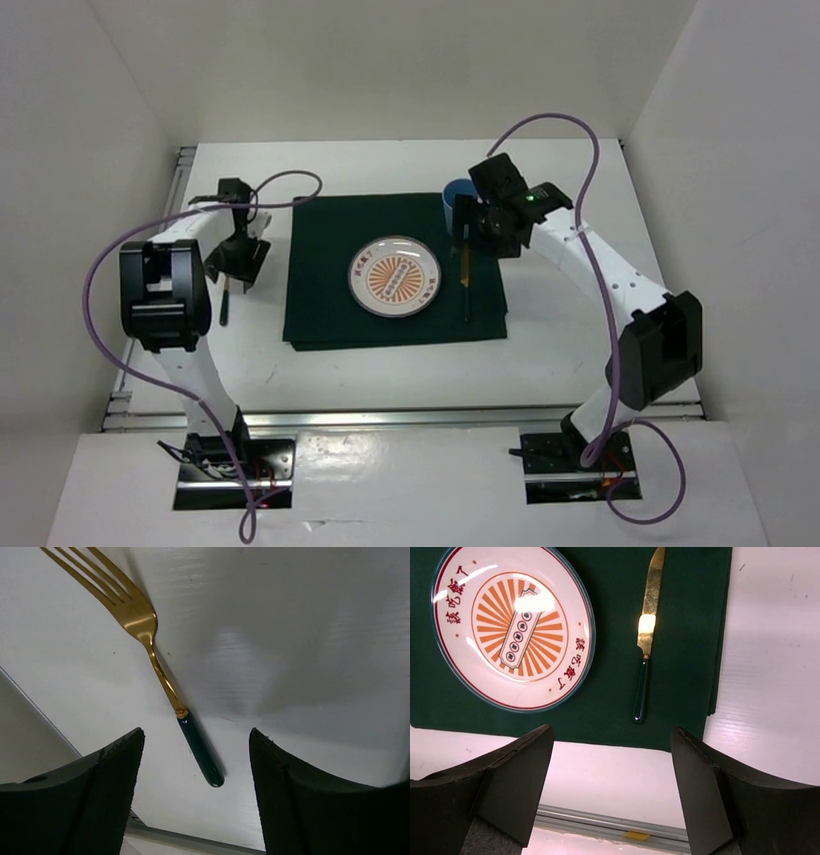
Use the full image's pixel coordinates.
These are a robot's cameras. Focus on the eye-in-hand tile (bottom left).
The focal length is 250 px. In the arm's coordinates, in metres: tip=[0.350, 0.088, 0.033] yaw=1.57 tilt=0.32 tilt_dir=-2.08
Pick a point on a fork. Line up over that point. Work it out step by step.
Fork: pixel (163, 678)
Going straight down, the gripper lands at: (204, 709)
Gap right in the image: about -0.025 m
Gap up in the image: about 0.022 m
Image right, in the arm's axes = (cos(yaw), sin(yaw)) = (cos(1.57), sin(1.57)) = (0.001, 1.000)
Image up, in the arm's axes = (-sin(yaw), cos(yaw)) = (-1.000, 0.001)
Move = gap right * image right + gap up * image up = -0.025 * (0.001, 1.000) + 0.022 * (-1.000, 0.001) = (-0.022, -0.025) m
Goal = tip + move = (0.350, 0.088) + (-0.022, -0.025) = (0.328, 0.063) m
Distance to move = sqrt((-0.022)^2 + (-0.025)^2) = 0.033 m
Already lined up (within 0.02 m)? 0.033 >= 0.02, so no
